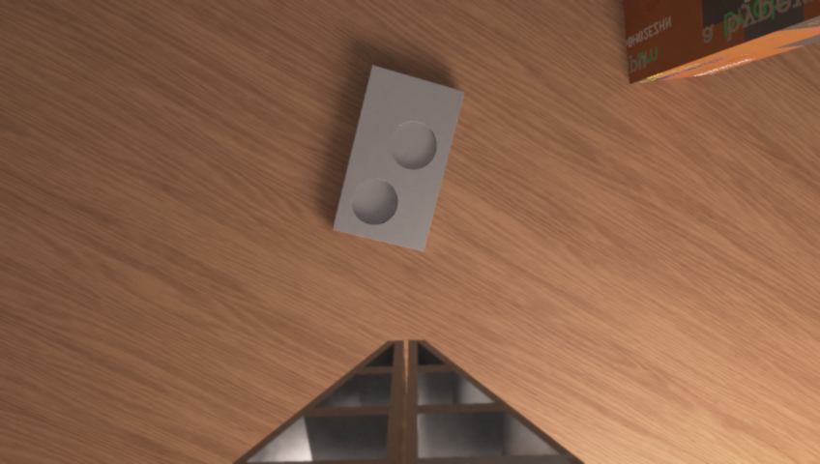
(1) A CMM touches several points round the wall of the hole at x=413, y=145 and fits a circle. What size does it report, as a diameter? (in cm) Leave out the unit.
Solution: 3
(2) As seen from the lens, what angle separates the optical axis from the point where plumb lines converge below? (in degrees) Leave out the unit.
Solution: 9
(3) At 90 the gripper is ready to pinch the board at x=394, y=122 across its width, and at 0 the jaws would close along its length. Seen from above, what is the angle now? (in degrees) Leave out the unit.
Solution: 73
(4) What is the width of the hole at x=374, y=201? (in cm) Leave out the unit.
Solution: 3
